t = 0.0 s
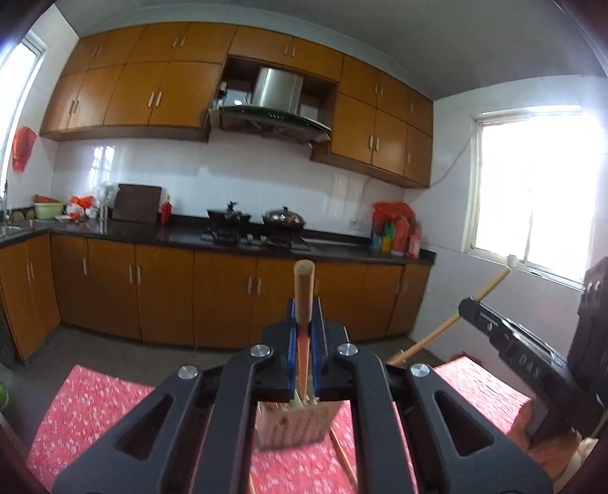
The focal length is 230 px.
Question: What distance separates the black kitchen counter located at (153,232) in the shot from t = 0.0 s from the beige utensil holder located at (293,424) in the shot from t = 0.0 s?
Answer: 143 centimetres.

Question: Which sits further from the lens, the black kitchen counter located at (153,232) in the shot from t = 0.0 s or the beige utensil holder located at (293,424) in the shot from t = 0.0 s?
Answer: The black kitchen counter.

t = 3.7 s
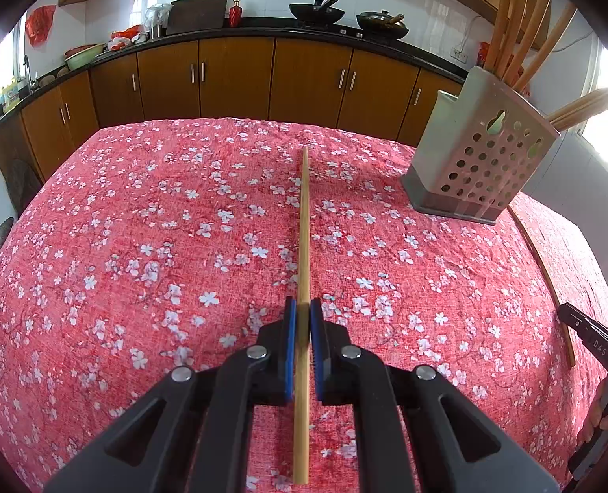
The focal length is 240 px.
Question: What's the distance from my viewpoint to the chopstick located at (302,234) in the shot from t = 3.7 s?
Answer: 16 centimetres.

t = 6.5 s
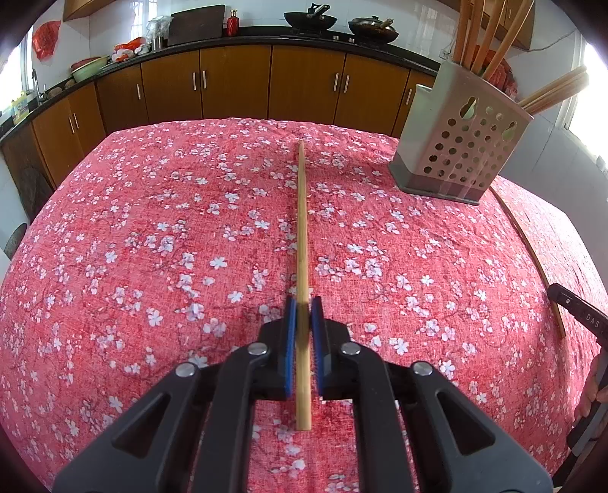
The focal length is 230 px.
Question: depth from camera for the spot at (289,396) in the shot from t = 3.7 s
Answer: 6 centimetres.

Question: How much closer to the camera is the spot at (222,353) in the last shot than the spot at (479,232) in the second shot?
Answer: 10 centimetres.

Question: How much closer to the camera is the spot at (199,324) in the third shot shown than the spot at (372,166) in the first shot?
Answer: 164 centimetres.

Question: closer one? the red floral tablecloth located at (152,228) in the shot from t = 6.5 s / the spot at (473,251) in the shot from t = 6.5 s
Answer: The red floral tablecloth located at (152,228) in the shot from t = 6.5 s.

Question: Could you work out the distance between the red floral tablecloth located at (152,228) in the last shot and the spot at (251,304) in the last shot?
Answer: 10 centimetres.

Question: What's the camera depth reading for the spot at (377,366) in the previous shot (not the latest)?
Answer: 7 centimetres.

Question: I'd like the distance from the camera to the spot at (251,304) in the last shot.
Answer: 13 centimetres.

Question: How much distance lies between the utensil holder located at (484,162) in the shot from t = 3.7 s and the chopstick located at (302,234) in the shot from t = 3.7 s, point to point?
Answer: 17 centimetres.

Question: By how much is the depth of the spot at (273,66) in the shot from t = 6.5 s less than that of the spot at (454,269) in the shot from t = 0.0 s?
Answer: 75 centimetres.

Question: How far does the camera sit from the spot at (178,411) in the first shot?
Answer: 5 centimetres.

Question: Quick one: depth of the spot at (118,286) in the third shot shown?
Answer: 12 centimetres.

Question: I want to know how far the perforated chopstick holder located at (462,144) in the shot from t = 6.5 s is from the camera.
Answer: 17 centimetres.

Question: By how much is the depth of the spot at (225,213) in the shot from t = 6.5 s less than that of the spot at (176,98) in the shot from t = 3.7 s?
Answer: 82 centimetres.

